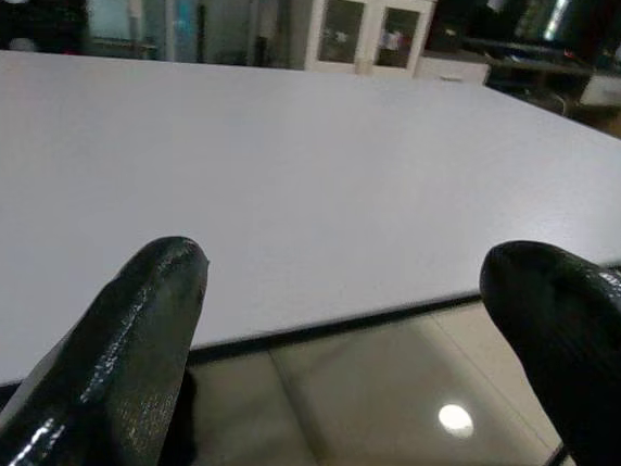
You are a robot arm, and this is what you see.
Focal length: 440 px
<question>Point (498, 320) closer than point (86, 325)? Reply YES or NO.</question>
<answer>NO</answer>
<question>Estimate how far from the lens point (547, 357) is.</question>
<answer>8.1 cm</answer>
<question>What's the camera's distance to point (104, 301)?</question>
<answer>6.9 cm</answer>
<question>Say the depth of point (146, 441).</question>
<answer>6.8 cm</answer>
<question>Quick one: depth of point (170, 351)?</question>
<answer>7.9 cm</answer>
